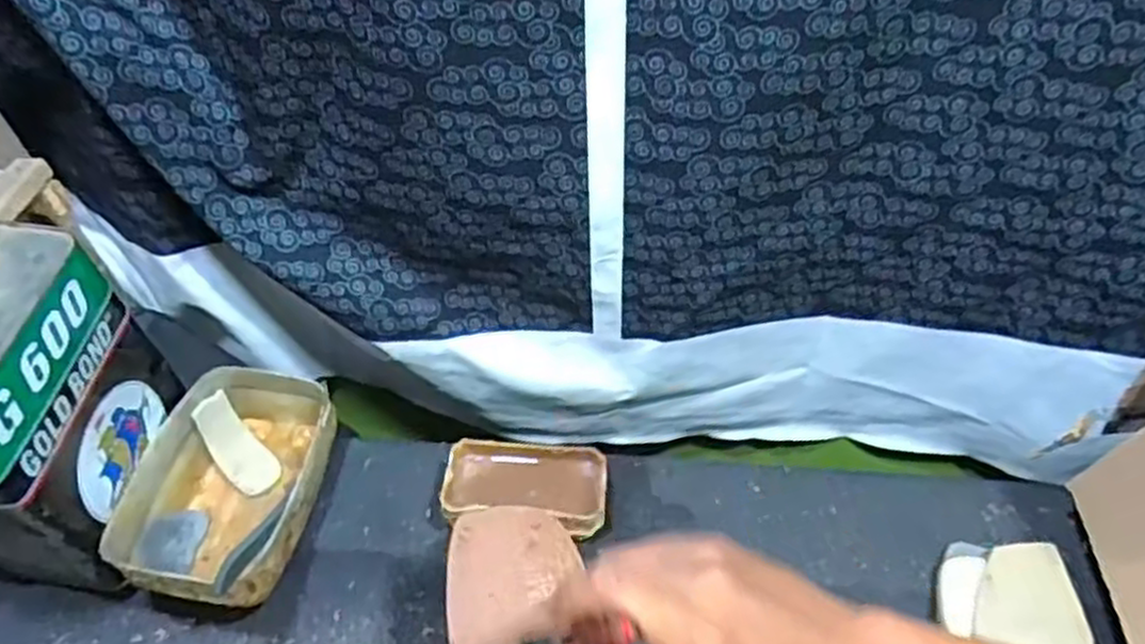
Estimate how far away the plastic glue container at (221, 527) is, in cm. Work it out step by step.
Edges: (282, 374), (171, 597)
True size ≈ 19.7 cm
Size in the image = √((282 − 171)² + (597 − 374)²) = 249 px
Focal length ≈ 810 px
Distance from the camera = focal length × true size / size in the image = 810 × 19.7 / 249 = 64.1 cm
